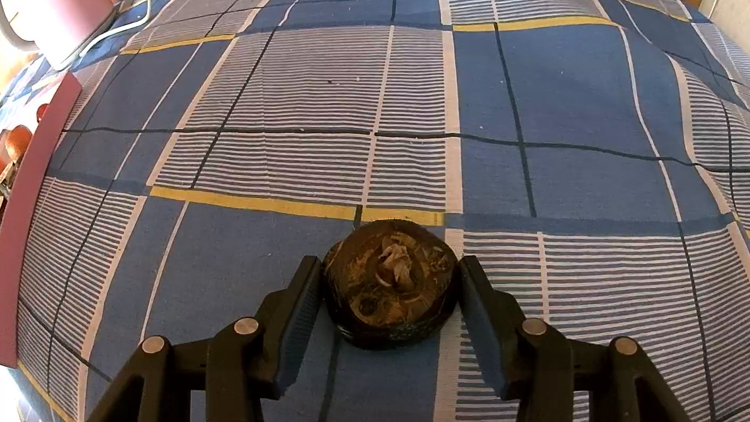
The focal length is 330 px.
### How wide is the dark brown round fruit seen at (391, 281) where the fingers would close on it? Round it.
0.05 metres

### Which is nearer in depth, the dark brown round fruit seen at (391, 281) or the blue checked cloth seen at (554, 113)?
the dark brown round fruit

